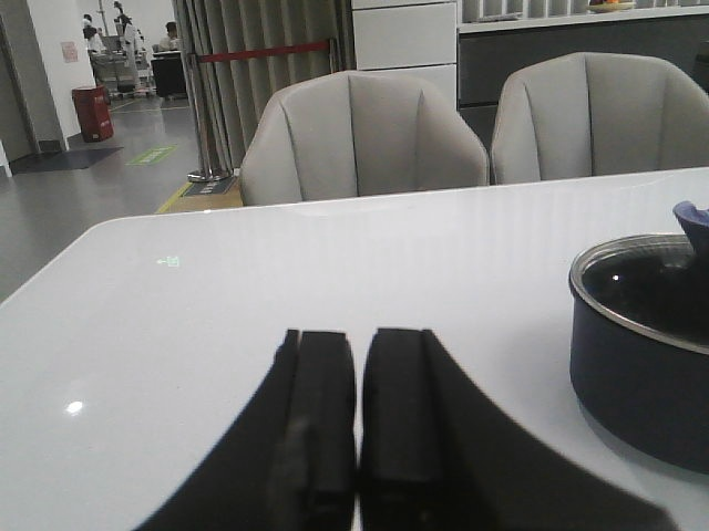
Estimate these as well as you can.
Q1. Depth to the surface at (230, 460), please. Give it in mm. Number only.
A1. 75

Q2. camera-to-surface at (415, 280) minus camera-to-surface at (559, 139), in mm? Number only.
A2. -534

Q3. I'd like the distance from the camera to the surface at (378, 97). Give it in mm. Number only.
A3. 1116

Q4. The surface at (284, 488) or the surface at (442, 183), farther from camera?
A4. surface at (442, 183)

